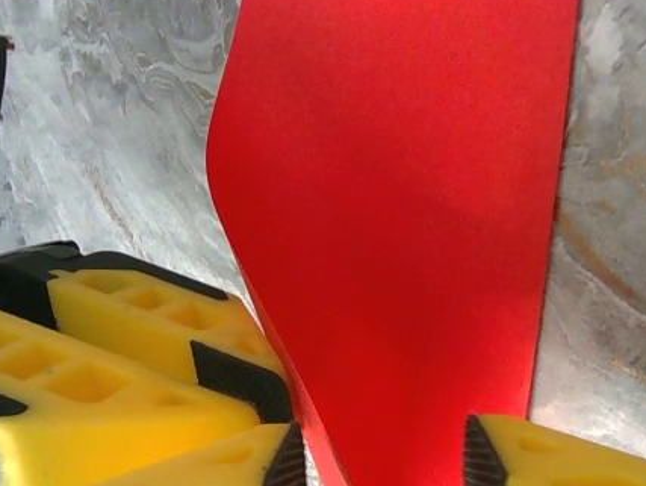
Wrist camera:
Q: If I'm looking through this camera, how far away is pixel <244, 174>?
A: Looks like 184 mm.
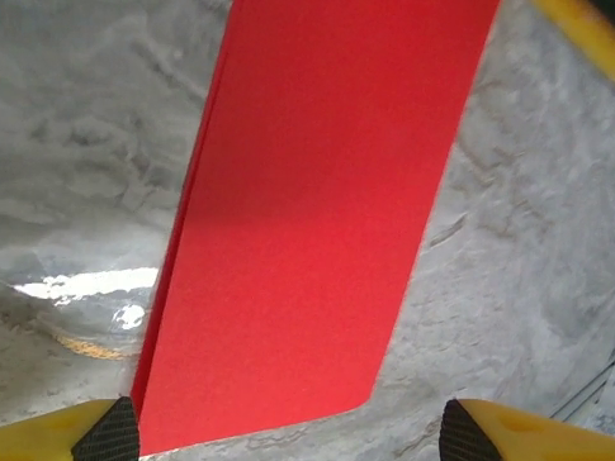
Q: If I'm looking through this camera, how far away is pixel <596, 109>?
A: Looks like 259 mm.
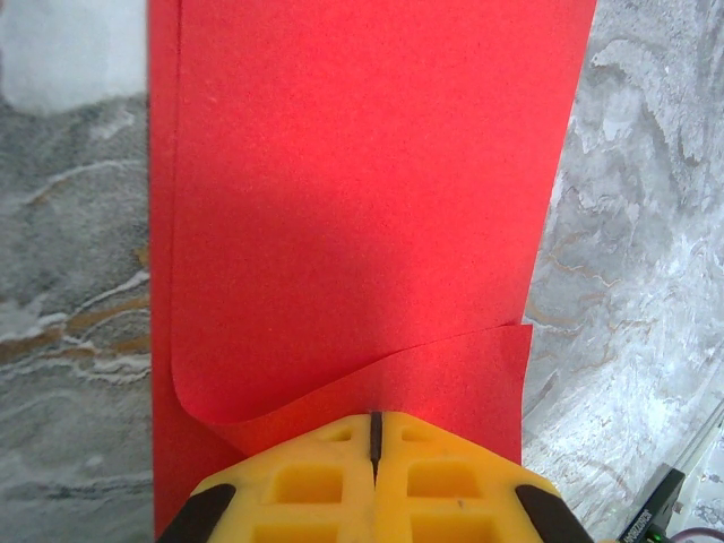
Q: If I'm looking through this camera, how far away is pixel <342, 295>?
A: Looks like 78 mm.
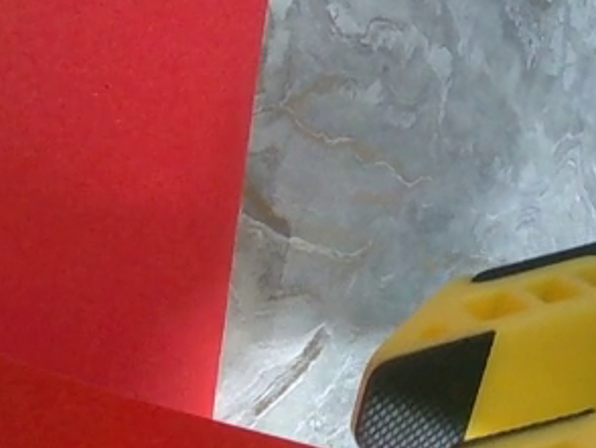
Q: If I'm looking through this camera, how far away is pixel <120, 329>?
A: Looks like 114 mm.
